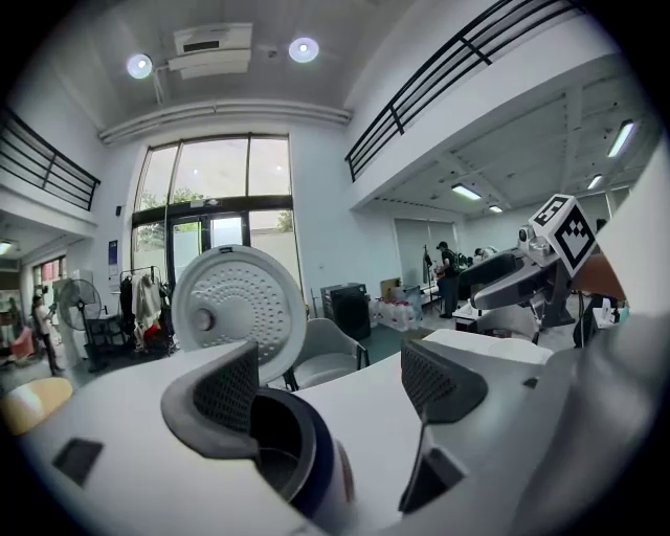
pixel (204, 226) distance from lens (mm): 2931
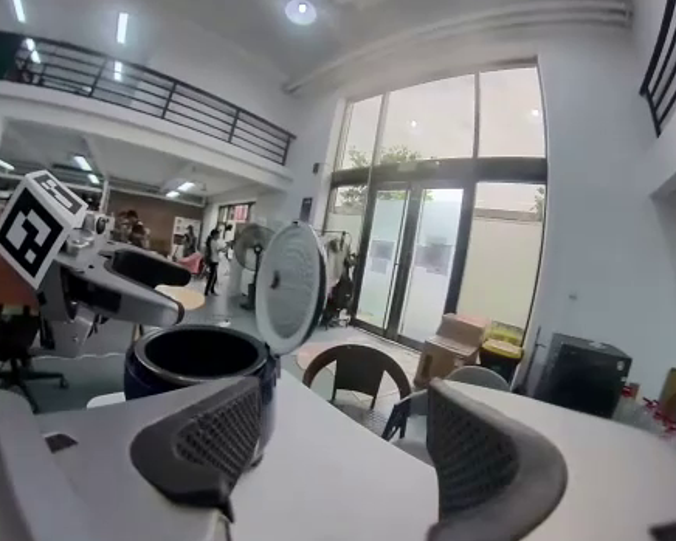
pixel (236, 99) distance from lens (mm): 4474
